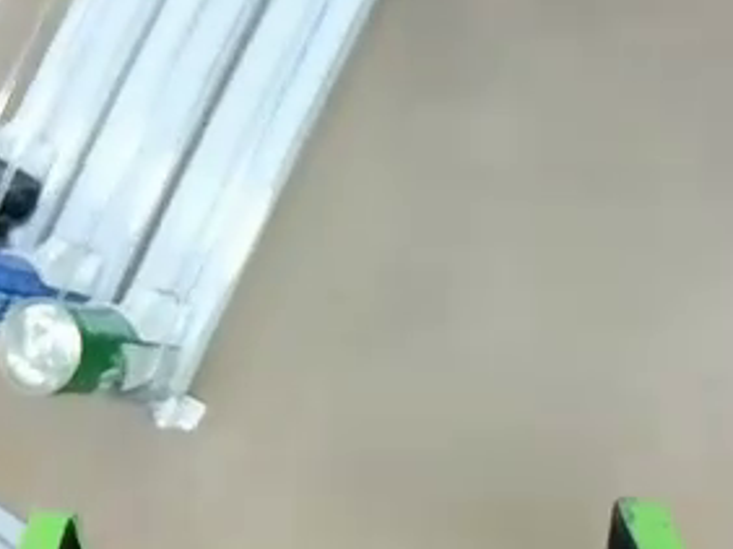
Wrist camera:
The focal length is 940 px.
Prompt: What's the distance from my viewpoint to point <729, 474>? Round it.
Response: 53 centimetres or so.

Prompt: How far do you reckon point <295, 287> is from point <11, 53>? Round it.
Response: Close to 30 centimetres.

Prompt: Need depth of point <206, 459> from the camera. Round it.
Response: Around 60 centimetres.

